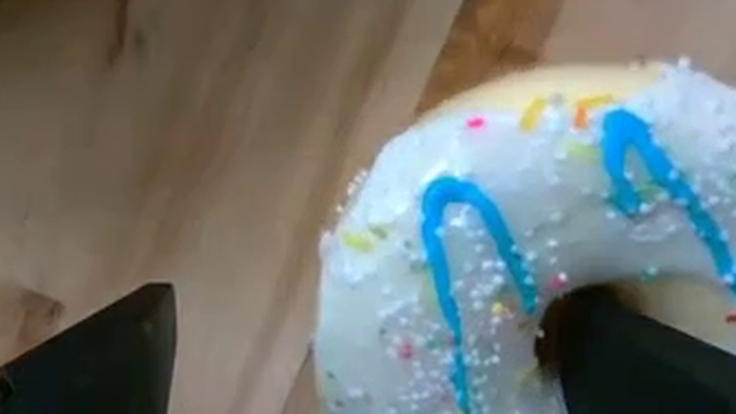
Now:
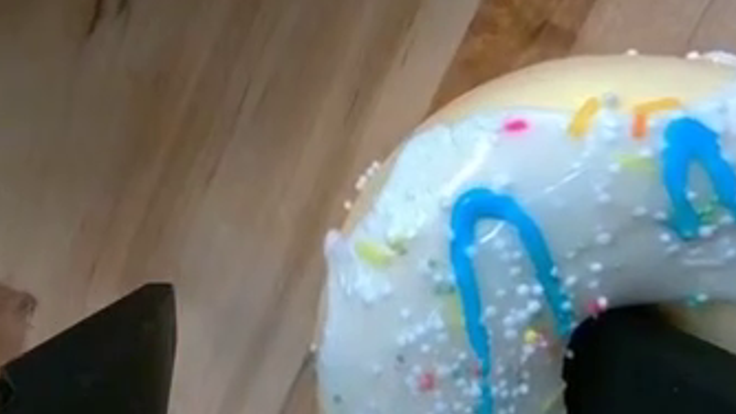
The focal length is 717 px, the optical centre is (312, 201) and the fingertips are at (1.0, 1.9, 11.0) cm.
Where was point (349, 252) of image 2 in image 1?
[337, 242]
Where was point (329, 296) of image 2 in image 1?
[321, 285]
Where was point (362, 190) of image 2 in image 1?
[351, 194]
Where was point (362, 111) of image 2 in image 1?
[350, 127]
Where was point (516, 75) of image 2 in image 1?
[482, 87]
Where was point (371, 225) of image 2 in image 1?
[355, 216]
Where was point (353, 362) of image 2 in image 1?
[343, 339]
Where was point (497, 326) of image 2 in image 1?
[466, 298]
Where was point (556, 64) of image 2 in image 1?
[516, 76]
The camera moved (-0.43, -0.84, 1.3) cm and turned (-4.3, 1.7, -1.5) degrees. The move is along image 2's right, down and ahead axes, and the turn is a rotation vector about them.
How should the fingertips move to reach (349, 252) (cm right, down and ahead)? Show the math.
Same point in image 1: (337, 242)
Lens distortion: small
With the camera's turn undone = (337, 242) rotated by (4.3, -1.7, 1.5) degrees = (315, 188)
Disparity in y = 188 - 252 = -64 px
Pixels from centre = 188 - 201 = -13 px
Depth = (focal length * move down - pixels from centre * move ahead) / disparity = (717 * (-0.84) - (-13) * 1.3) / (-64) = (-602.28 - (-16.9)) / (-64) = -585.38 / (-64) = 9.1 cm
Right of the camera = (x - centre x) * depth / focal length = (349 - 312) * 9.1 / 717 = 0.5 cm
Down from the camera = (y - centre y) * depth / focal length = (252 - 201) * 9.1 / 717 = 0.6 cm
From the fingertips = (right, down, depth) - fingertips = (0.5, 0.6, 9.1) - (1.0, 1.9, 11.0) = (-0.5, -1.3, -1.9) cm
Is that point where the fingertips would close? maybe
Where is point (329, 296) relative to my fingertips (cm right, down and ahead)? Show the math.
Same point in image 1: (321, 285)
Lens distortion: small
With the camera's turn undone = (321, 285) rotated by (4.3, -1.7, 1.5) degrees = (298, 231)
Disparity in y = 231 - 296 = -65 px
Pixels from centre = 231 - 201 = 30 px
Depth = (focal length * move down - pixels from centre * move ahead) / disparity = (717 * (-0.84) - 30 * 1.3) / (-65) = (-602.28 - 39) / (-65) = -641.28 / (-65) = 9.9 cm
Right of the camera = (x - centre x) * depth / focal length = (329 - 312) * 9.9 / 717 = 0.2 cm
Down from the camera = (y - centre y) * depth / focal length = (296 - 201) * 9.9 / 717 = 1.3 cm
From the fingertips = (right, down, depth) - fingertips = (0.2, 1.3, 9.9) - (1.0, 1.9, 11.0) = (-0.8, -0.6, -1.1) cm
Is that point where the fingertips would close? yes
